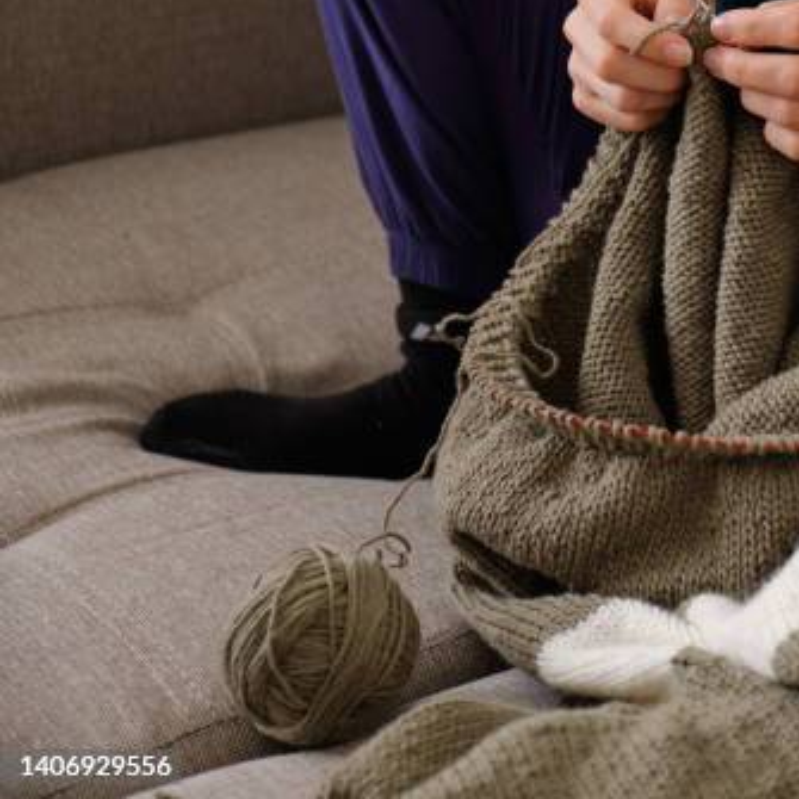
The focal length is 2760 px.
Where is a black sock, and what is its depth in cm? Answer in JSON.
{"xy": [327, 420], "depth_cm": 176.1}
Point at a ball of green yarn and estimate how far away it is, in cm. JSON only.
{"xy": [320, 645], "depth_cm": 140.0}
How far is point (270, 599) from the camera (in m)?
1.409
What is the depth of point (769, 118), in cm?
143.5
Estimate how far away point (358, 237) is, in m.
2.075
